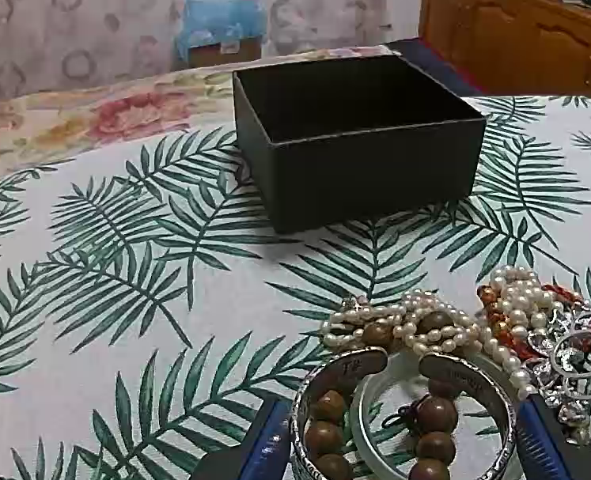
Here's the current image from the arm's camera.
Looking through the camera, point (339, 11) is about 206.1cm away.
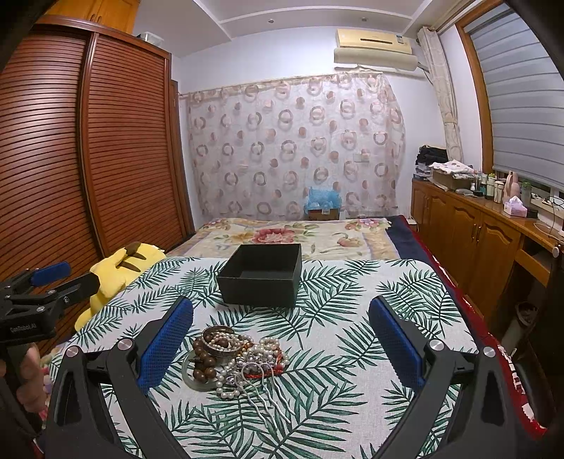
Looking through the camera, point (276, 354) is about 24.5cm away.
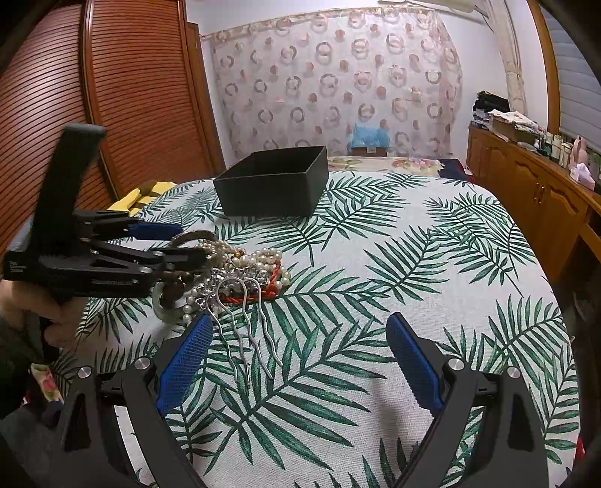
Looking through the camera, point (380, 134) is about 175.6cm away.
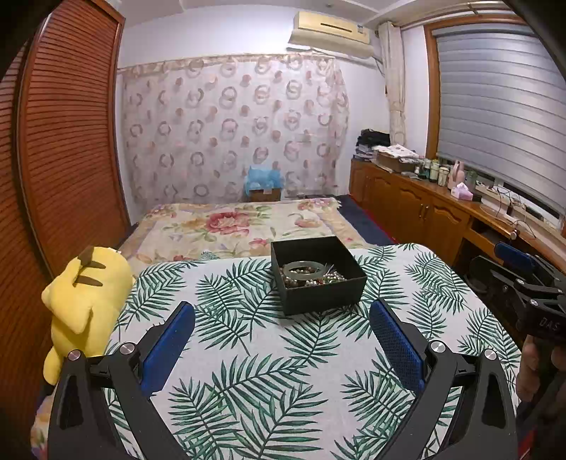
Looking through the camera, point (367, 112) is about 198.0cm away.
